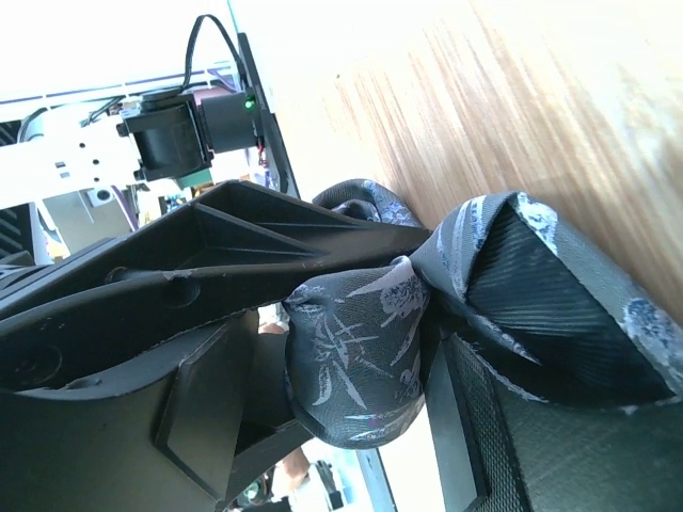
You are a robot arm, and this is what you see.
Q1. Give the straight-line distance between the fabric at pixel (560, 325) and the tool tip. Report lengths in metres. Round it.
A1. 0.09 m

